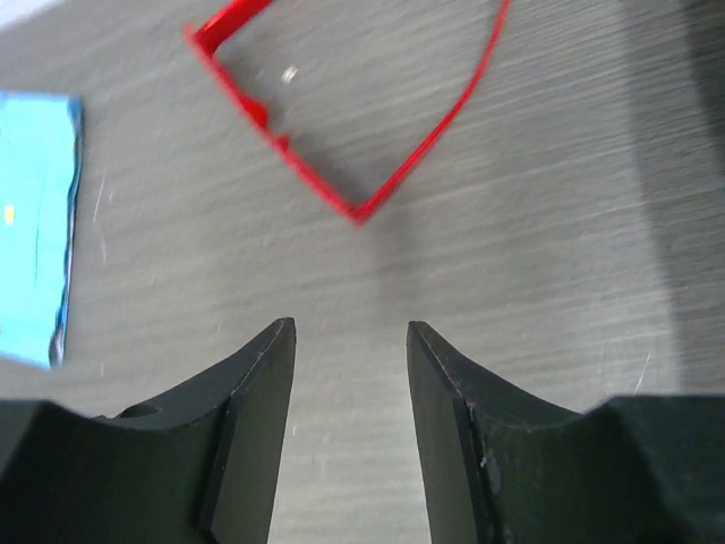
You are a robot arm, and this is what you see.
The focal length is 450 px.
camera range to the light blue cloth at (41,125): 12.4 inches.
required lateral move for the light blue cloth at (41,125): Left.
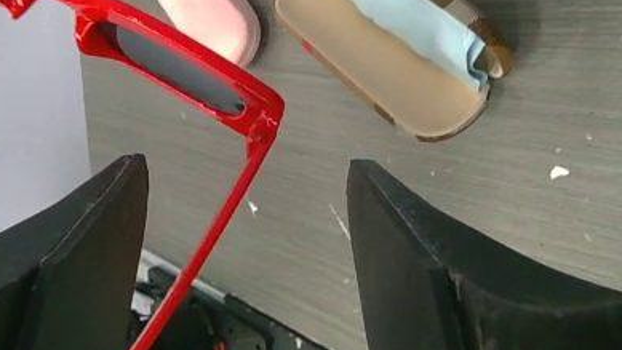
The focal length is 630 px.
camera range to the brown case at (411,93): 14.6 inches.
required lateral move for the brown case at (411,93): Right.
